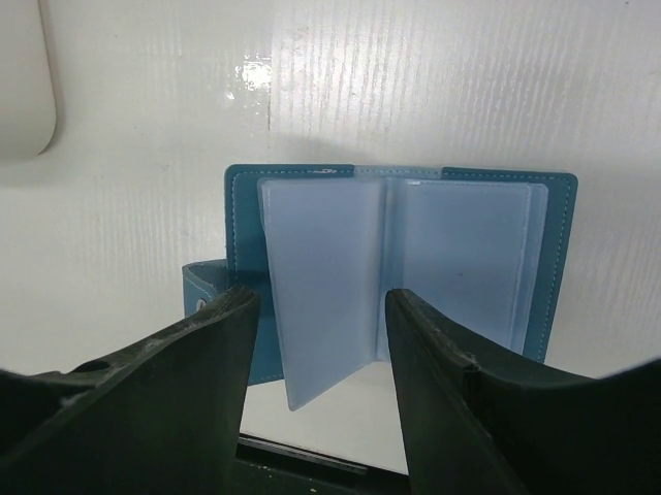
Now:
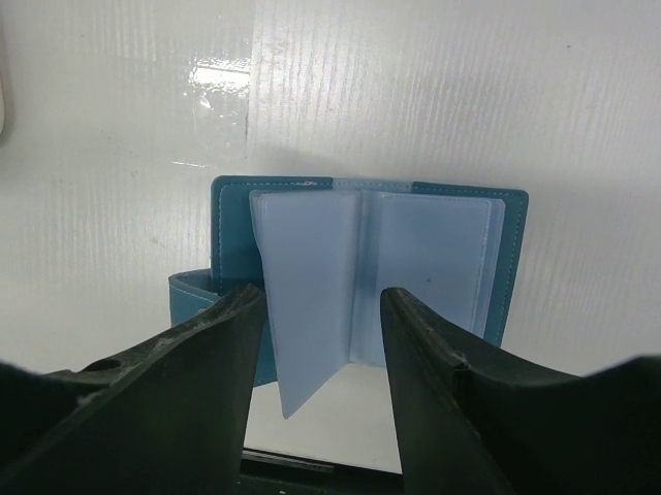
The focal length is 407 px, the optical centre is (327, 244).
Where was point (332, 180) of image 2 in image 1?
[353, 168]
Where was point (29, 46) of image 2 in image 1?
[72, 51]
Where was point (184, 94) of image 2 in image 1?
[208, 87]
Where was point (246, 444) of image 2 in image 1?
[275, 439]
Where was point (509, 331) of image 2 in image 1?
[558, 333]
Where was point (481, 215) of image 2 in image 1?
[520, 201]
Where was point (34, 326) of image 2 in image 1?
[83, 313]
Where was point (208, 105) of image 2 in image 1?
[231, 97]
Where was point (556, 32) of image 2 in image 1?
out of view
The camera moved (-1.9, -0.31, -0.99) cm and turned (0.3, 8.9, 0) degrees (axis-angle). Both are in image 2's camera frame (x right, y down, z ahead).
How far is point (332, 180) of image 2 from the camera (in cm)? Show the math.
Match in image 1: (353, 168)
Lens distortion: small
With the camera's turn undone = (353, 168) rotated by (-0.3, -8.9, 0) degrees = (290, 170)
Shift in x = 290 − 332 = -42 px
Pixels from centre = 290 − 327 = -37 px
Depth = (focal length × move right − pixels from centre × move ahead) ÷ shift = (407 × (-1.9) − (-37) × (-0.99)) ÷ (-42) = (-773.3 − 36.63) ÷ (-42) = -809.93 ÷ (-42) = 19.3 cm
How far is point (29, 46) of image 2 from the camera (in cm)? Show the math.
Match in image 1: (72, 51)
Lens distortion: small
With the camera's turn undone = (72, 51) rotated by (-0.3, -8.9, 0) degrees = (-26, 30)
Shift in x = -26 − 29 = -55 px
Pixels from centre = -26 − 327 = -353 px
Depth = (focal length × move right − pixels from centre × move ahead) ÷ shift = (407 × (-1.9) − (-353) × (-0.99)) ÷ (-55) = (-773.3 − 349.47) ÷ (-55) = -1122.77 ÷ (-55) = 20.4 cm
